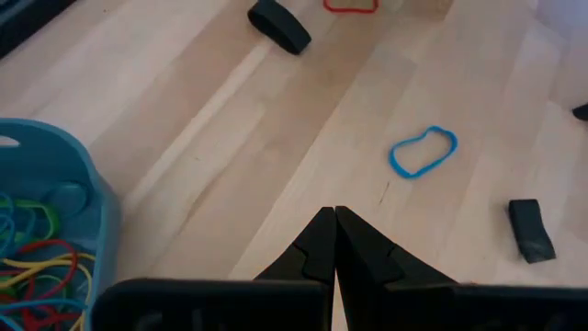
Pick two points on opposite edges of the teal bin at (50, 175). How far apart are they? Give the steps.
Physical span ≈ 10.2 cm
Edge pixels: (7, 119), (114, 272)
Apparent span = √((114 − 7)² + (272 − 119)²) = 187 px
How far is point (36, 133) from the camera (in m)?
0.148
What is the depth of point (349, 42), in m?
0.295
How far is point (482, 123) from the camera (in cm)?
29.4
